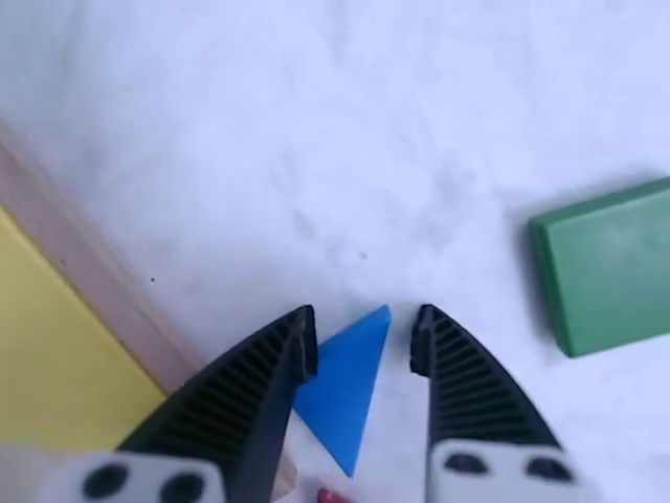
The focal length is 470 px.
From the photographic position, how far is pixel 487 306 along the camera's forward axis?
5.22 inches

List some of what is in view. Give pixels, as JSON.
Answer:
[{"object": "small light blue triangle", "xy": [352, 381]}]

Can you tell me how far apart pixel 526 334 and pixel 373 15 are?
94 millimetres

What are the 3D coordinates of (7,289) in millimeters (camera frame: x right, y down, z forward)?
(-93, 10, 129)

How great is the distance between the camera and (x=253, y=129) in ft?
0.401

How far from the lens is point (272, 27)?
115 mm

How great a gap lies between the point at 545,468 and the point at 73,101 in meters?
0.136

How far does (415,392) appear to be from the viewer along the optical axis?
143mm

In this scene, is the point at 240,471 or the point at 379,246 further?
the point at 379,246

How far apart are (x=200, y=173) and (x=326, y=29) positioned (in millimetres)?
49

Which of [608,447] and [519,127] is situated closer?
[519,127]

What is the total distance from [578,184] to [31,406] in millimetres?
167

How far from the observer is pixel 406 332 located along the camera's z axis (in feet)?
0.450

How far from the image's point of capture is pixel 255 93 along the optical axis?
0.120 meters

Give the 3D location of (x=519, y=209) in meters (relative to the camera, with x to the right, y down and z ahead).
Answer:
(0.045, -0.011, 0.124)

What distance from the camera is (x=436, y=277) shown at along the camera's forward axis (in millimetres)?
131

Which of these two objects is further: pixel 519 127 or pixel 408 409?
pixel 408 409

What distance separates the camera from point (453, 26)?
112 millimetres
